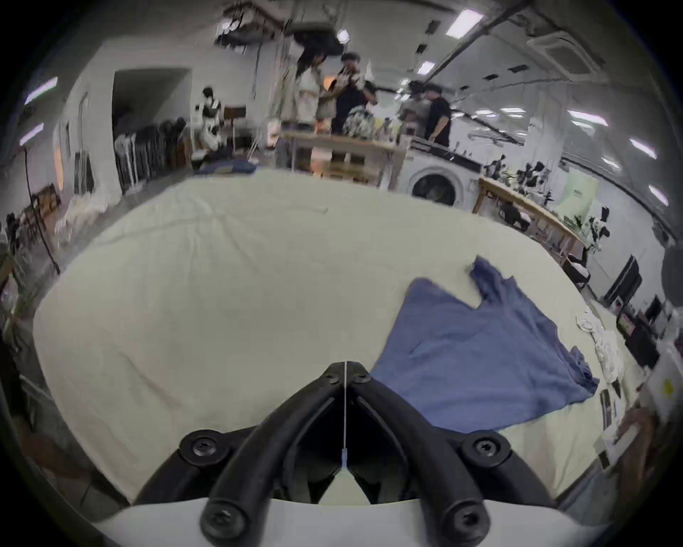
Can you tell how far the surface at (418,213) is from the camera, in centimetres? 70.4 centimetres
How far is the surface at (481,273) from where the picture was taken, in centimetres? 41.8 centimetres
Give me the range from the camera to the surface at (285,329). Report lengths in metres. 0.271 metres
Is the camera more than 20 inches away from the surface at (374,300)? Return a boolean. False
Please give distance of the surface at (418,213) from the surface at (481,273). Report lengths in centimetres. 36.7 centimetres
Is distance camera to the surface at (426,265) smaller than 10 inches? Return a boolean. False
